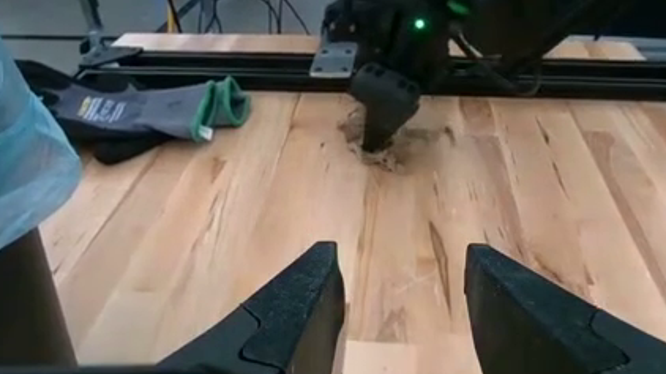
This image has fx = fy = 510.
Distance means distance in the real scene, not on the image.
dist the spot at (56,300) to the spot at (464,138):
40.5 centimeters
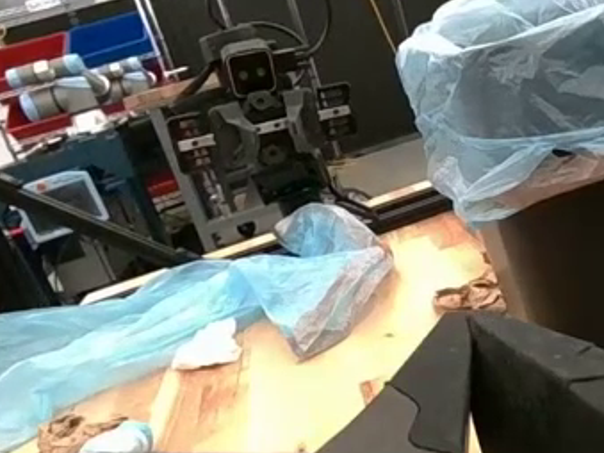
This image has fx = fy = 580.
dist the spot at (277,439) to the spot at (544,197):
30.0 centimeters
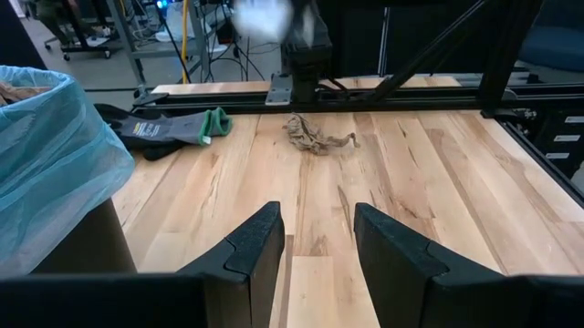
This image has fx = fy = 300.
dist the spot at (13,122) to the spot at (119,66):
358.6 centimeters
